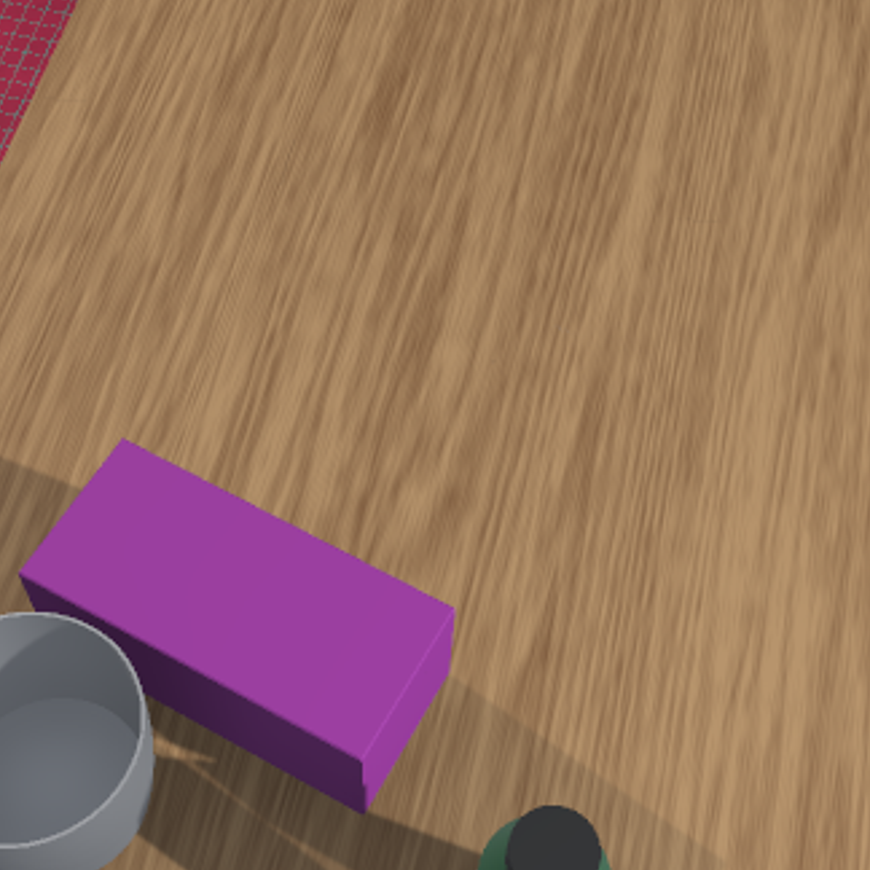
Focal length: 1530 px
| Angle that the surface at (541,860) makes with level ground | 0° |
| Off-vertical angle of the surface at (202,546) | 90° |
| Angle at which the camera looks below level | 58° |
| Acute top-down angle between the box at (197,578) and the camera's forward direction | 64° |
